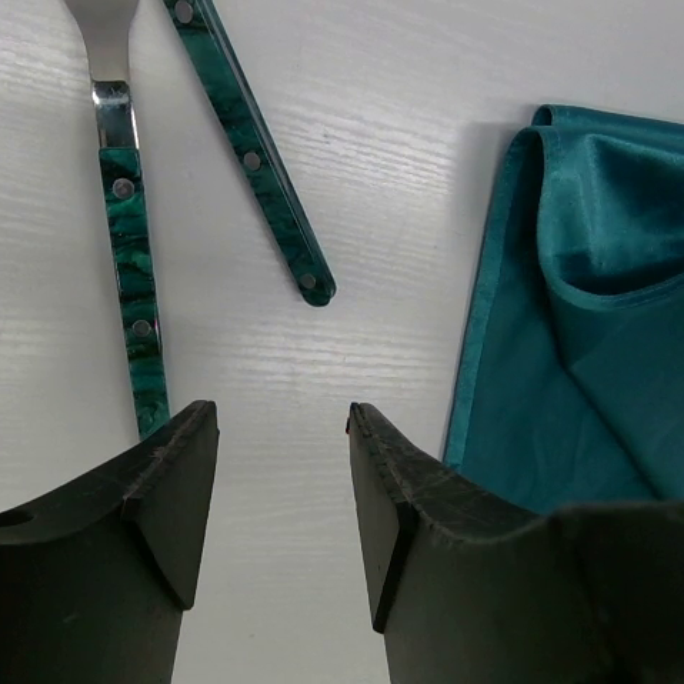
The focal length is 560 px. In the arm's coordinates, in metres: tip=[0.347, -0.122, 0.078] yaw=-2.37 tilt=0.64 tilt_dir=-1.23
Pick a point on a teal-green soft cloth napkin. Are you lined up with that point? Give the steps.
Teal-green soft cloth napkin: at (606, 384)
Where the gripper would land if it went straight down: (234, 340)
Gap right in the image ≈ 0.187 m
Gap up in the image ≈ -0.042 m
Image right, in the arm's axes = (cos(yaw), sin(yaw)) = (cos(-2.37), sin(-2.37)) = (-0.717, -0.697)
Image up, in the arm's axes = (-sin(yaw), cos(yaw)) = (0.697, -0.717)
Move = gap right × image right + gap up × image up = 0.187 × (-0.717, -0.697) + (-0.042) × (0.697, -0.717) = (-0.163, -0.100) m
Goal = tip + move = (0.347, -0.122) + (-0.163, -0.100) = (0.184, -0.222) m
Length of the move = √((-0.163)² + (-0.100)²) = 0.191 m
Lined up (within 0.02 m)? 0.191 ≥ 0.02, so no
